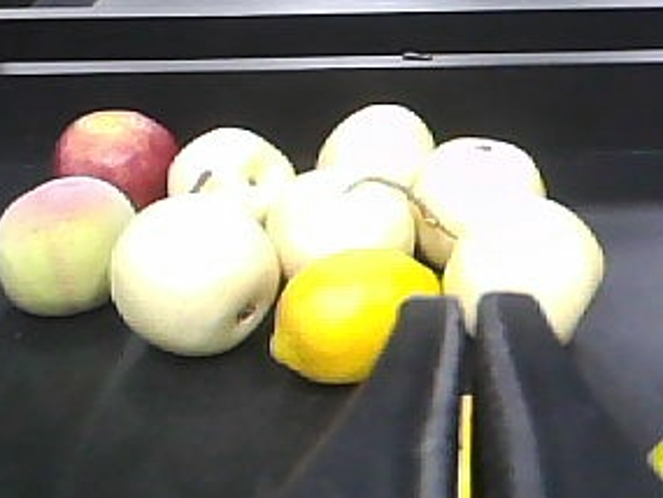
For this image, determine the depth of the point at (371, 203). about 0.64 metres
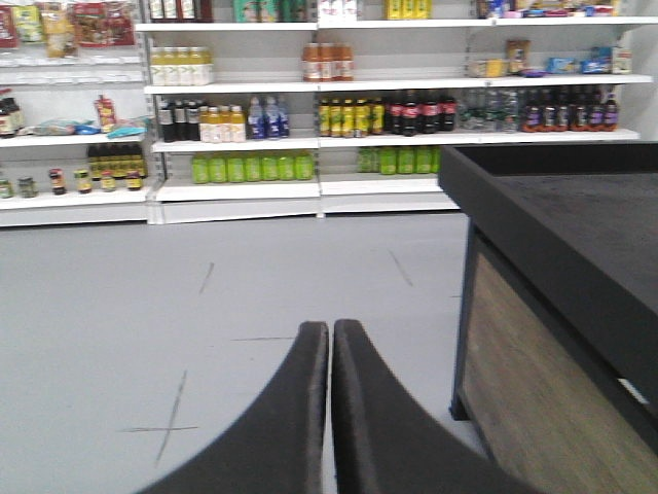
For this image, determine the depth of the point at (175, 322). about 1.89 metres
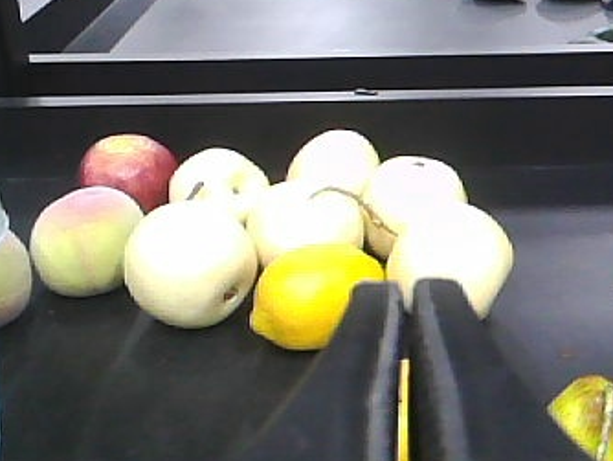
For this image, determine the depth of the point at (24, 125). about 0.84 metres
